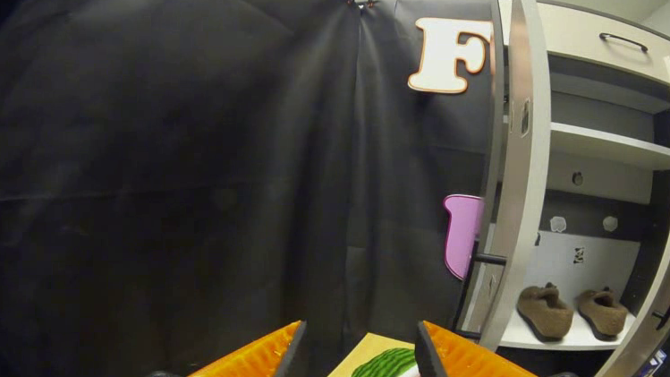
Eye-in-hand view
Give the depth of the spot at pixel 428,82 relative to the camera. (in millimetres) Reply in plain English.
Along the camera's viewing axis, the spot at pixel 428,82 is 733 mm out.

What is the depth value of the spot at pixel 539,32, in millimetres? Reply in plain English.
The spot at pixel 539,32 lies at roughly 153 mm from the camera.

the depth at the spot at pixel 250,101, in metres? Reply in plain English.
Looking through the camera, the spot at pixel 250,101 is about 0.511 m away.

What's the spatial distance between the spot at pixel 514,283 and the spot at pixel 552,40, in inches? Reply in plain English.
The spot at pixel 514,283 and the spot at pixel 552,40 are 18.9 in apart.

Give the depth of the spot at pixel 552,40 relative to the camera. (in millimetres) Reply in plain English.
Relative to the camera, the spot at pixel 552,40 sits at a depth of 330 mm.

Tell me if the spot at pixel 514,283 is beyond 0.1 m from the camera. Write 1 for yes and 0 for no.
1

